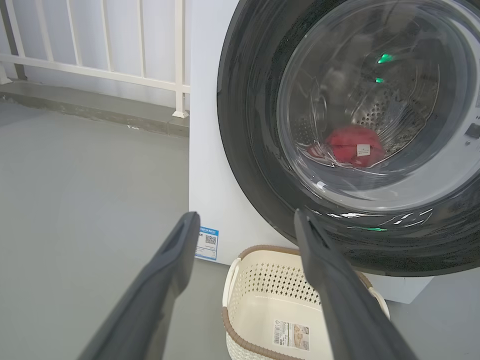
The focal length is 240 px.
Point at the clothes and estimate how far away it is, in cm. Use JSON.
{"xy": [350, 145], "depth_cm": 48.9}
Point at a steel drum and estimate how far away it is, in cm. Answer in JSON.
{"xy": [384, 104], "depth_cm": 42.5}
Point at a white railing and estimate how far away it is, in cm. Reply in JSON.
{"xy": [180, 53], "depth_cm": 99.6}
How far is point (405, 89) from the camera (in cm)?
39.4
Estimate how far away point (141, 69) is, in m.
1.058
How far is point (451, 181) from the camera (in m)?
0.417
